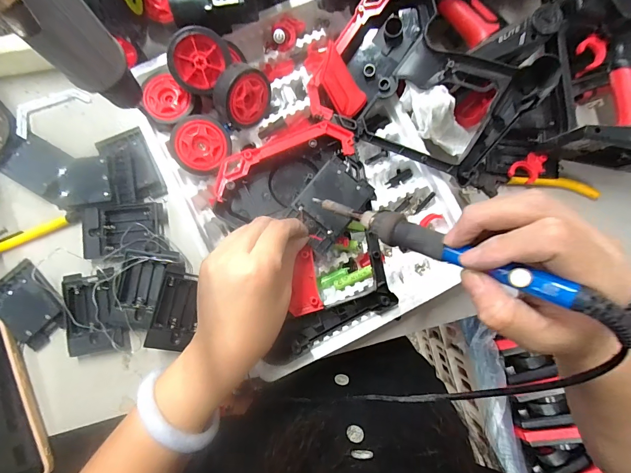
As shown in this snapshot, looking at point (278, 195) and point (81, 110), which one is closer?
point (278, 195)

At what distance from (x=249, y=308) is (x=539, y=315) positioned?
0.560ft

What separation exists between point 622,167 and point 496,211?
0.33 meters

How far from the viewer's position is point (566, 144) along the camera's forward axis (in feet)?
1.10

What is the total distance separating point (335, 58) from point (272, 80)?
78 mm

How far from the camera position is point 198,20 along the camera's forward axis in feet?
1.04

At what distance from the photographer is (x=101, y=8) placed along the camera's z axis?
28.7 centimetres

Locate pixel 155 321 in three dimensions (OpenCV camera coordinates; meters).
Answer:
(-0.159, 0.084, 0.335)

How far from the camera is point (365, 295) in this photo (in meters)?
0.33

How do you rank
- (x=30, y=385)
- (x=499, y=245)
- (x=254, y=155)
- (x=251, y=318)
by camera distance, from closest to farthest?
(x=499, y=245)
(x=251, y=318)
(x=254, y=155)
(x=30, y=385)

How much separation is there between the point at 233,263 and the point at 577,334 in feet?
0.67

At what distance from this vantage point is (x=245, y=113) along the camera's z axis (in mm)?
333

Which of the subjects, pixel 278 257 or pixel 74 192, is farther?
pixel 74 192

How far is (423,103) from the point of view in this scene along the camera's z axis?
12.85 inches

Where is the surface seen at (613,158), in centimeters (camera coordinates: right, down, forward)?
(32.5, -8.5, 36.8)

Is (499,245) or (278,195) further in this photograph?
(278,195)

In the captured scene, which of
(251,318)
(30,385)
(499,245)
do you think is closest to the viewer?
(499,245)

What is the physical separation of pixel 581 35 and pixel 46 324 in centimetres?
62.5

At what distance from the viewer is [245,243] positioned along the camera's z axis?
0.24 metres

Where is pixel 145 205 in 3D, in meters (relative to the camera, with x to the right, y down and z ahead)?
(-0.183, -0.034, 0.364)

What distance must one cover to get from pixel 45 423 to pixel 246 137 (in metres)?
0.36

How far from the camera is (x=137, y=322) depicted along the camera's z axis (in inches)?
13.60

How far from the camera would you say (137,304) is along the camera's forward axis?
1.154 feet
